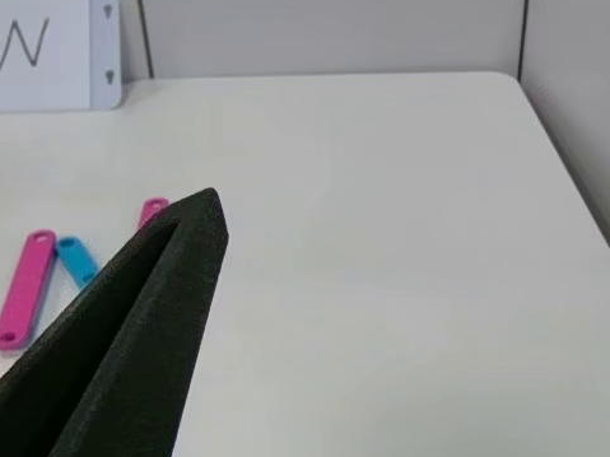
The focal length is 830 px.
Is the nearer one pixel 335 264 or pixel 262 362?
pixel 262 362

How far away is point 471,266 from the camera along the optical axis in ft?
2.053

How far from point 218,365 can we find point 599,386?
24.5 cm

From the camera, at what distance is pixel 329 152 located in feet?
2.564

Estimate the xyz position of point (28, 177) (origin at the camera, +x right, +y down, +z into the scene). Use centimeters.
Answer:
(-22.7, -4.2, 76.2)

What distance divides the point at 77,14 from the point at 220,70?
146 millimetres

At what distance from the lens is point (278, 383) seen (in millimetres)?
532

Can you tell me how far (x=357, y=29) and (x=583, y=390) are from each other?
519 millimetres

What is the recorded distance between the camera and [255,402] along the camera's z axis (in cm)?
51.8

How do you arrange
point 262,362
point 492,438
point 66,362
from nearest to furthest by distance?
point 66,362 → point 492,438 → point 262,362

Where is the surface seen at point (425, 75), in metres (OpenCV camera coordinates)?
(0.136, -0.170, 0.919)

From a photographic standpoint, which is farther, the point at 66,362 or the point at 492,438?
the point at 492,438

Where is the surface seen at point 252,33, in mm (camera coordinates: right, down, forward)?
(-50, -203, 901)

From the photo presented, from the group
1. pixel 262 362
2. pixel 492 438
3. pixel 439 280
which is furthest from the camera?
pixel 439 280

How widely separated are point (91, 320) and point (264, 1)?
2.679ft

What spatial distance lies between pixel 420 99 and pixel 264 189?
9.09 inches

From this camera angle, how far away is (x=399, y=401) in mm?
511

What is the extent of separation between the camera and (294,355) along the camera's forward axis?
55.1 cm

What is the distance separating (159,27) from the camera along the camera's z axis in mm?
896

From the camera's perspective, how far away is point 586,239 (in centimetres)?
64.8

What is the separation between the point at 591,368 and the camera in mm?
524

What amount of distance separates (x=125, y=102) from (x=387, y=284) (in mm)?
390

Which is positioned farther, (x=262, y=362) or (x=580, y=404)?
(x=262, y=362)
